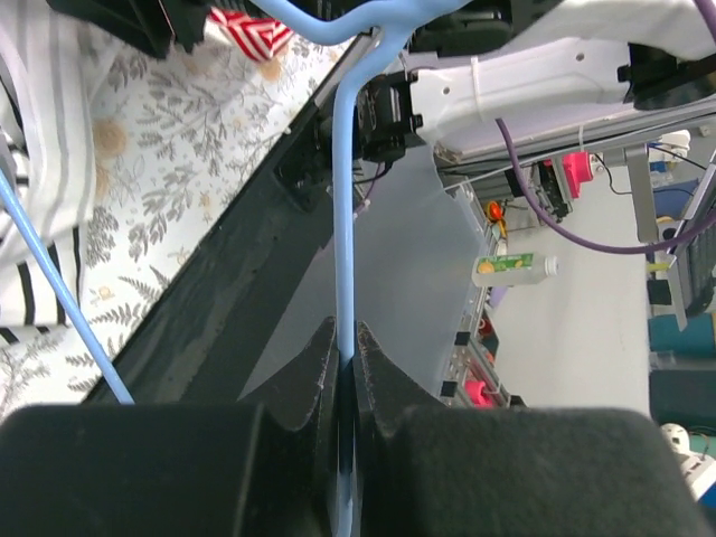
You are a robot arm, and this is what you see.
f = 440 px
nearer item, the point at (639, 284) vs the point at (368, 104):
The point at (368, 104)
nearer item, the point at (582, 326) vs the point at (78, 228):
The point at (78, 228)
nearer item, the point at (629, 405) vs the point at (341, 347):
The point at (341, 347)
